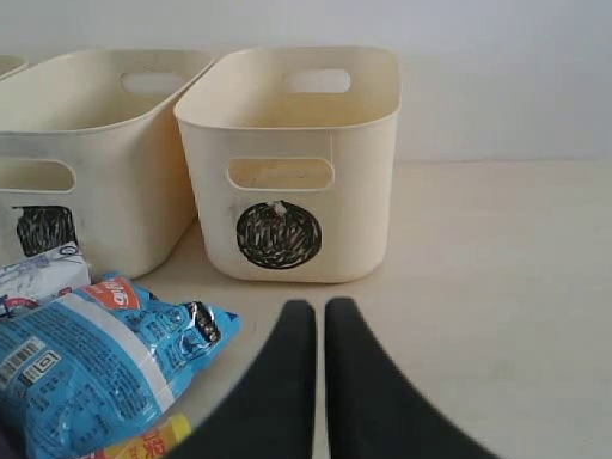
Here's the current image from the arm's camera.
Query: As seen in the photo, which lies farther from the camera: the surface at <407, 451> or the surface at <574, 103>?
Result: The surface at <574, 103>.
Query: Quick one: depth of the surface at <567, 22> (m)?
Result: 0.588 m.
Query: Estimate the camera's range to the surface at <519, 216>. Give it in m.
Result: 0.574 m.
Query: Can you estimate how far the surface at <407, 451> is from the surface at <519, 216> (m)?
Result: 0.544 m.
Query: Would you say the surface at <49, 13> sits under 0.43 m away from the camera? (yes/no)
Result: No.
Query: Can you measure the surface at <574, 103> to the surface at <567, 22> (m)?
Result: 0.093 m.
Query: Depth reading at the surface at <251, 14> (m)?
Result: 0.608 m.
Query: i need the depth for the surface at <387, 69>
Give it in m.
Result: 0.568 m.
